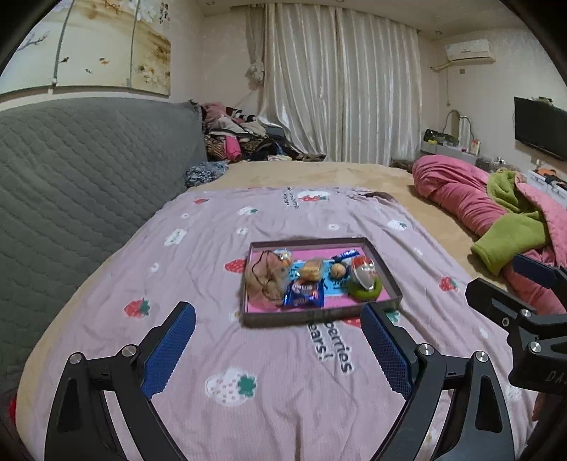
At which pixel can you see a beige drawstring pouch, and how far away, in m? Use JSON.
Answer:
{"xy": [264, 278], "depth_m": 0.412}

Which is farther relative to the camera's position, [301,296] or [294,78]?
[294,78]

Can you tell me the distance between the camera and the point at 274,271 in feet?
1.372

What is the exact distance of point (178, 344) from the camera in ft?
0.289

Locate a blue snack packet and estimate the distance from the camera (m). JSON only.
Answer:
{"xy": [304, 294], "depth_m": 0.395}

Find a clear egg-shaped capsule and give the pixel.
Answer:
(365,271)

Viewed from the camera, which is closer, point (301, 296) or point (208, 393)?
point (208, 393)

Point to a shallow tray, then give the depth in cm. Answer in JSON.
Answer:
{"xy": [386, 275], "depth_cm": 44.2}

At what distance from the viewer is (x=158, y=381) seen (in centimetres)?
6.4

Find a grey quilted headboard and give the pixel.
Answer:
[71,177]

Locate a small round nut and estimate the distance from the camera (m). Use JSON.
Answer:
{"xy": [338, 271], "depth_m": 0.454}

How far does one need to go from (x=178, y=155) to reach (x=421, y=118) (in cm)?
320.2

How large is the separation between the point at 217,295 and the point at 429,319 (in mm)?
426

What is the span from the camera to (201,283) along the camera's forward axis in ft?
1.493

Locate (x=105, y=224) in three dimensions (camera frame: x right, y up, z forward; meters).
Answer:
(-0.584, 0.063, 0.564)

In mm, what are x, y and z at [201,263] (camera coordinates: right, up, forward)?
(-194, -50, 518)

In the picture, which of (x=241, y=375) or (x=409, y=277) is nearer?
(x=241, y=375)

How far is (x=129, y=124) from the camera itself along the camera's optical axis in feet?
2.244

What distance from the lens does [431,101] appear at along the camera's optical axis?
7.057ft

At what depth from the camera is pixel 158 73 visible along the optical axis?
1.074 meters

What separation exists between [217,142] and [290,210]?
1325 millimetres

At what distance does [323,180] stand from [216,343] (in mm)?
1027

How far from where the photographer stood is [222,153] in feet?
5.420
